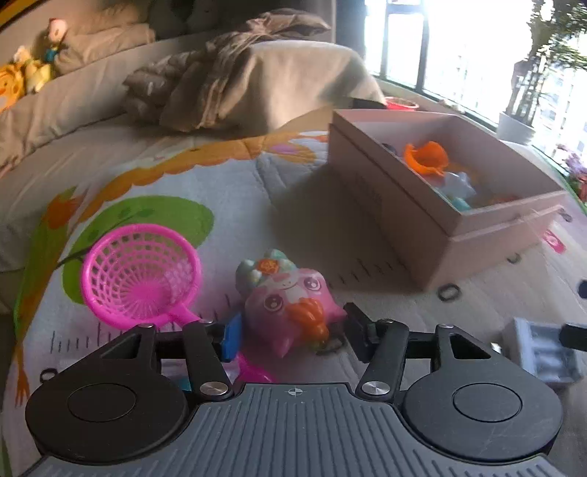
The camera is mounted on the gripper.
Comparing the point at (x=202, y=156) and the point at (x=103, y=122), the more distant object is the point at (x=103, y=122).
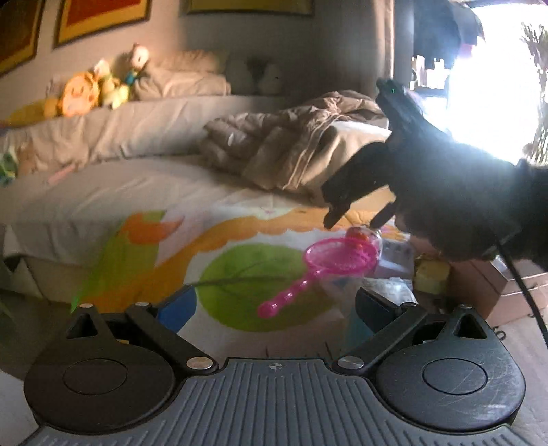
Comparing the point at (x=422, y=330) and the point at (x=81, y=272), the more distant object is the point at (x=81, y=272).
